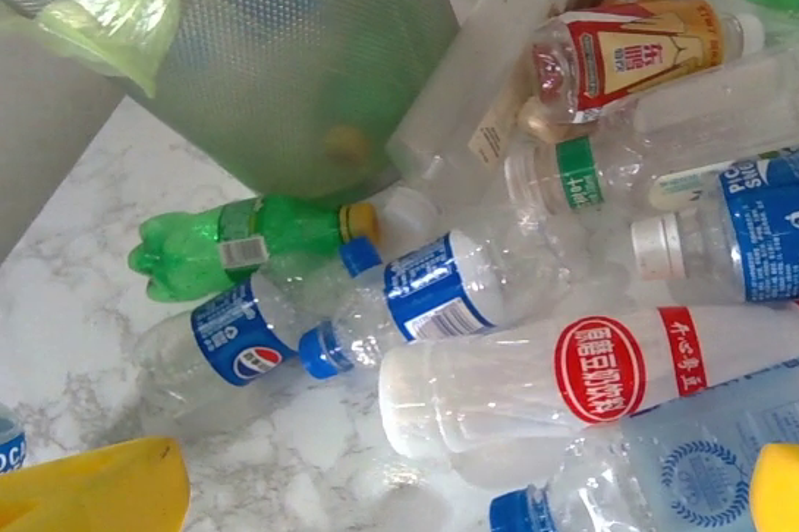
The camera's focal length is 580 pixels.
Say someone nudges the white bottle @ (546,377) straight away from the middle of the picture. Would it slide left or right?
right
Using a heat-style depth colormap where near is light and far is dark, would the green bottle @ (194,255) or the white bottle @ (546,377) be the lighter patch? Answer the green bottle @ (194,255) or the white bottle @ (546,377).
the white bottle
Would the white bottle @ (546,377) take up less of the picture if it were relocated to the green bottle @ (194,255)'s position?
yes
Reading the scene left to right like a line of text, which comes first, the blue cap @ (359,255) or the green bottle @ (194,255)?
the green bottle
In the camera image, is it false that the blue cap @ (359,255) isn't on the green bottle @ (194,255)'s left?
no
